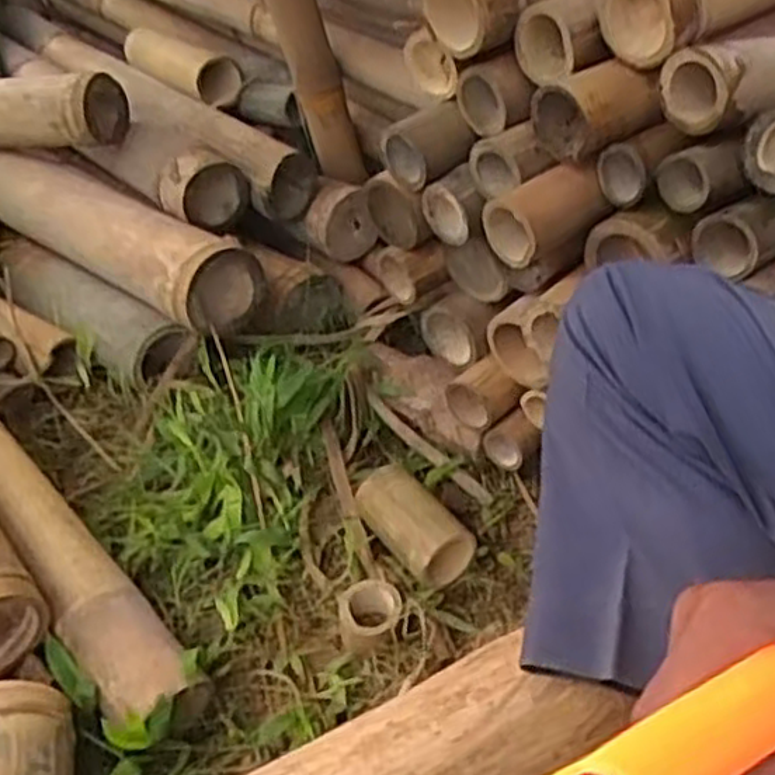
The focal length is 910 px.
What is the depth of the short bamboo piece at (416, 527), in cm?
74.7
